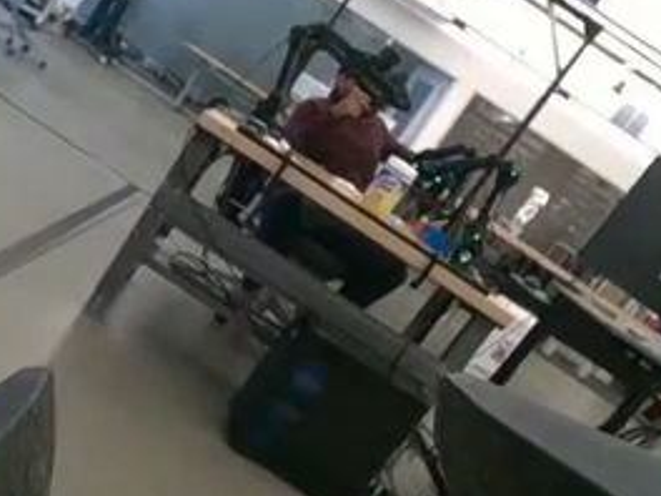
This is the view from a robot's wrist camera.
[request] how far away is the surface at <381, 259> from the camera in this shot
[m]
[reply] 2.92 metres
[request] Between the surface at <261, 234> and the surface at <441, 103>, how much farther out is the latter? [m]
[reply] 1.72 metres
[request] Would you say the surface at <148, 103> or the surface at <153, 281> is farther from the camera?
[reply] The surface at <148, 103>
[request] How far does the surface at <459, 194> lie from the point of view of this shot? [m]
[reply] 3.11 metres
